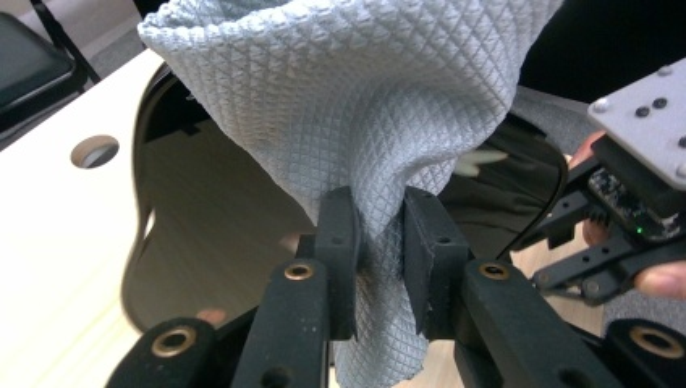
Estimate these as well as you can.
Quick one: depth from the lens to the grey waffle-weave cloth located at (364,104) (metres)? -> 0.085
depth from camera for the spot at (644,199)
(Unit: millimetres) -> 177
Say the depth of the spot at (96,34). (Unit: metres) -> 1.483
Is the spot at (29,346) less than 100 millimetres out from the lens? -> no
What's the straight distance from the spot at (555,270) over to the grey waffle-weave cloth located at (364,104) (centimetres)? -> 16.7
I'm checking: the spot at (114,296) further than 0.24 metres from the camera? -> yes
